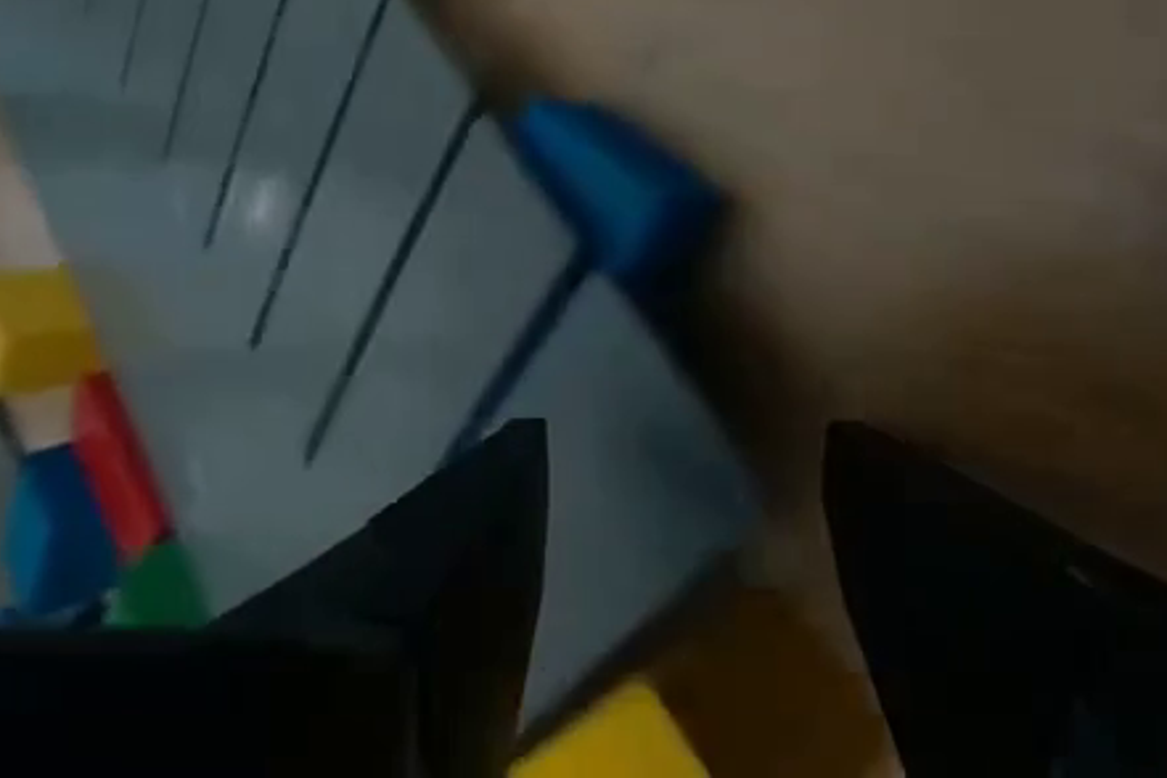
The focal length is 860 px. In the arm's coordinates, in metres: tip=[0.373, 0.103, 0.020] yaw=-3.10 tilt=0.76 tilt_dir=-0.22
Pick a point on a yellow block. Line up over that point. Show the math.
Yellow block: pixel (623, 731)
Spot straight below the gripper: (727, 437)
Gap right in the image ≈ -0.005 m
Gap up in the image ≈ -0.039 m
Image right, in the arm's axes = (cos(yaw), sin(yaw)) = (cos(-3.10), sin(-3.10)) = (-0.999, -0.042)
Image up, in the arm's axes = (-sin(yaw), cos(yaw)) = (0.042, -0.999)
Move = gap right × image right + gap up × image up = -0.005 × (-0.999, -0.042) + (-0.039) × (0.042, -0.999) = (0.003, 0.039) m
Goal = tip + move = (0.373, 0.103) + (0.003, 0.039) = (0.376, 0.142) m
Distance to move = √(0.003² + 0.039²) = 0.039 m
Lined up before the move (within 0.02 m)? 0.039 ≥ 0.02, so no
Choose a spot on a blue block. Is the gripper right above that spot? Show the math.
Blue block: pixel (609, 183)
Spot straight below the gripper: (727, 437)
Gap right in the image ≈ -0.020 m
Gap up in the image ≈ 0.033 m
Image right, in the arm's axes = (cos(yaw), sin(yaw)) = (cos(-3.10), sin(-3.10)) = (-0.999, -0.042)
Image up, in the arm's axes = (-sin(yaw), cos(yaw)) = (0.042, -0.999)
Move = gap right × image right + gap up × image up = -0.020 × (-0.999, -0.042) + 0.033 × (0.042, -0.999) = (0.021, -0.032) m
Goal = tip + move = (0.373, 0.103) + (0.021, -0.032) = (0.394, 0.071) m
Distance to move = √(0.021² + (-0.032)²) = 0.038 m
Lined up (within 0.02 m)? 0.038 ≥ 0.02, so no
